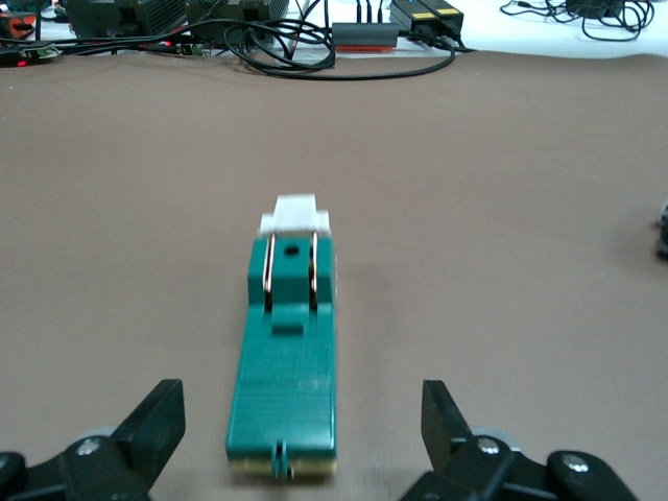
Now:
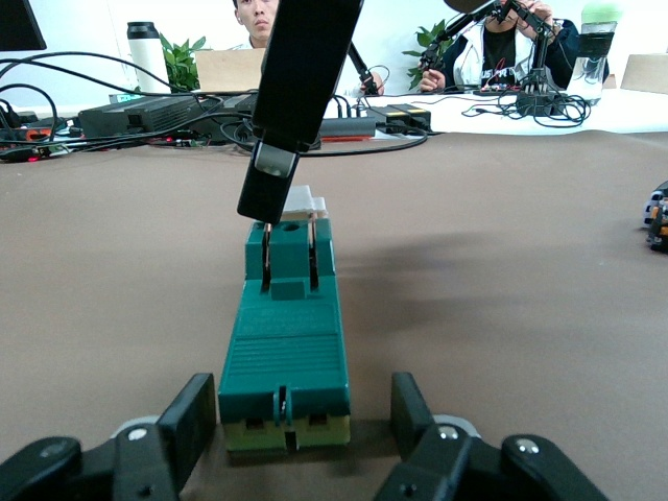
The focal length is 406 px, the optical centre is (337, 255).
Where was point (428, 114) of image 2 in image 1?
[460, 16]
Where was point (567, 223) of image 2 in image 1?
[580, 210]
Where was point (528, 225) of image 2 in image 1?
[539, 210]
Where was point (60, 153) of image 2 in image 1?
[49, 57]
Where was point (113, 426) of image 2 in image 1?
hidden
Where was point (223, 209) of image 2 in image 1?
[228, 161]
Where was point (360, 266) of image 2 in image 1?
[362, 257]
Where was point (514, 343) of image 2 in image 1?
[495, 371]
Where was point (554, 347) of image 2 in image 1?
[531, 378]
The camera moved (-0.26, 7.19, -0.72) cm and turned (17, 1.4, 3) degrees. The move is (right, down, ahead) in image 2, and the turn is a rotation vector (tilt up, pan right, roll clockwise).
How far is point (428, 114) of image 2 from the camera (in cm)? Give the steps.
In image 1: (460, 16)
Lens distortion: small
Corrected for the turn = (460, 16) rotated by (-17, -1.4, -3) degrees = (428, 154)
Disparity in y = 154 - 114 = 40 px
Pixels from centre = 154 - 255 = -101 px
Depth = (focal length * move down - pixels from centre * move ahead) / disparity = (406 * 7.19 - (-101) * (-0.72)) / 40 = (2919.14 - 72.72) / 40 = 2846.42 / 40 = 71.2 cm
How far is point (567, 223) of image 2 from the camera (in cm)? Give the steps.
In image 1: (580, 210)
Lens distortion: small
Corrected for the turn = (580, 210) rotated by (-17, -1.4, -3) degrees = (569, 319)
Disparity in y = 319 - 223 = 96 px
Pixels from centre = 319 - 255 = 64 px
Depth = (focal length * move down - pixels from centre * move ahead) / disparity = (406 * 7.19 - 64 * (-0.72)) / 96 = (2919.14 - (-46.08)) / 96 = 2965.22 / 96 = 30.9 cm
